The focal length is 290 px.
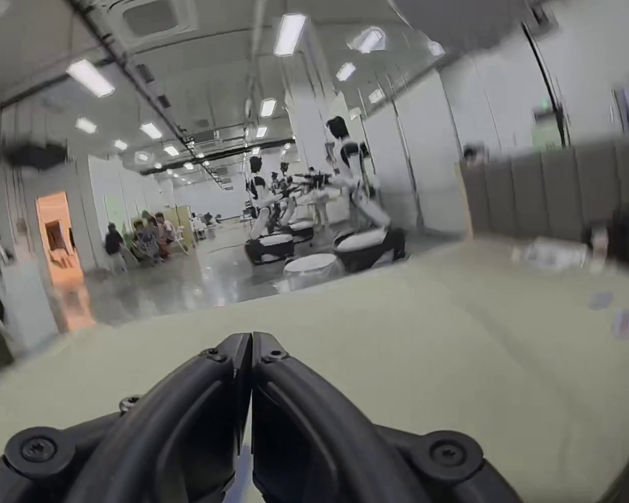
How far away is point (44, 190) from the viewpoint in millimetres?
4983

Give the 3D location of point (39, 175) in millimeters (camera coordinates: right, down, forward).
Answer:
(-7049, -1797, 4858)

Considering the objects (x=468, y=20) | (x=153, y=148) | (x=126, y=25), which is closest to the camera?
(x=468, y=20)

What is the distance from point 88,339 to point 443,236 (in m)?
3.554

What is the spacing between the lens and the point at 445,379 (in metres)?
0.466

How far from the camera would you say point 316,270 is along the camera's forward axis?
5.153 feet

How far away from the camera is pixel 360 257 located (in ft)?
9.105

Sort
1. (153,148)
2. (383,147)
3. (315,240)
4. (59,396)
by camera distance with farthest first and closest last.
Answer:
1. (153,148)
2. (315,240)
3. (383,147)
4. (59,396)

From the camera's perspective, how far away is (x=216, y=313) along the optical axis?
1.057 meters

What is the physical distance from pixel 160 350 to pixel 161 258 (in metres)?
6.085

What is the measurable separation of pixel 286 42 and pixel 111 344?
16.192 ft

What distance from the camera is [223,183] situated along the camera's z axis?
721.2 centimetres

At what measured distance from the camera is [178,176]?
690.6 cm

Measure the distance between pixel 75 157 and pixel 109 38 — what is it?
431.6 centimetres

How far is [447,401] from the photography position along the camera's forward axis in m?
0.413

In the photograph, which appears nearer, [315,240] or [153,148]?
[315,240]

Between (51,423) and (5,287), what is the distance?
2277 mm

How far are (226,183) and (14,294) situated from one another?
6.177 metres

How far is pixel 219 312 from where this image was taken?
41.83 inches

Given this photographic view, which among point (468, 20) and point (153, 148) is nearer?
point (468, 20)

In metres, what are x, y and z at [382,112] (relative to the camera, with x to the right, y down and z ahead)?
(1.084, -1.991, 3.887)

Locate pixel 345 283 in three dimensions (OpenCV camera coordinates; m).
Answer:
(0.124, 0.128, 1.146)

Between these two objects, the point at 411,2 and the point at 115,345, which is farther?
the point at 411,2
